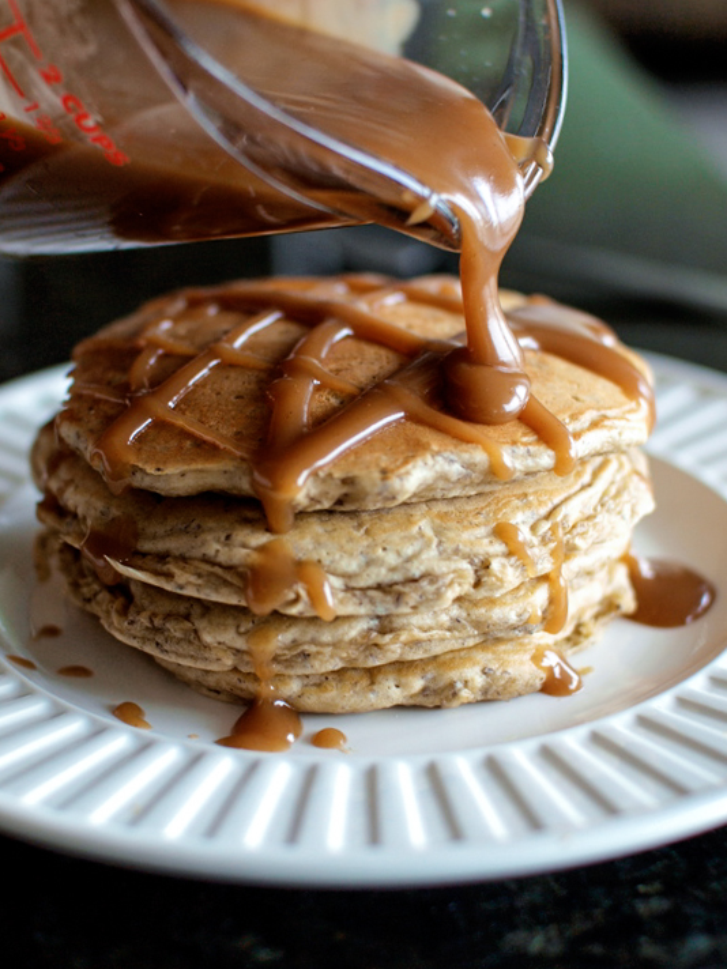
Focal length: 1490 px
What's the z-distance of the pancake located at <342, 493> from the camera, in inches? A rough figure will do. About 11 in.
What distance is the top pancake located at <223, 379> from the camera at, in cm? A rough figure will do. About 31 cm.
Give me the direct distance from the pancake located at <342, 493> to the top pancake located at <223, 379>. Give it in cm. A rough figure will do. About 4 cm.
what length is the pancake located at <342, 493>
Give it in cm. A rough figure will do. About 12 cm.
